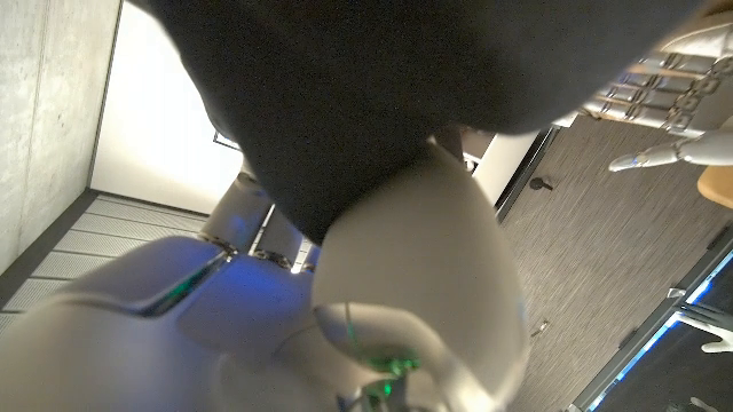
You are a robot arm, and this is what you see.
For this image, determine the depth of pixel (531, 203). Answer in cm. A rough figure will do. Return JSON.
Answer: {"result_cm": 218}
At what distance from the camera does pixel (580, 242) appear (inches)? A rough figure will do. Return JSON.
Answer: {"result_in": 72}
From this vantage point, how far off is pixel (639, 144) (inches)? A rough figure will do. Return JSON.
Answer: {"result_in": 69}
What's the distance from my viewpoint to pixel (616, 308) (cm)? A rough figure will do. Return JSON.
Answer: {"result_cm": 158}
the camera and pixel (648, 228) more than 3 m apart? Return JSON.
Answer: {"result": false}
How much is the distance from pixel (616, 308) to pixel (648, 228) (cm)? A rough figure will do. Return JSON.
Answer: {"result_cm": 50}
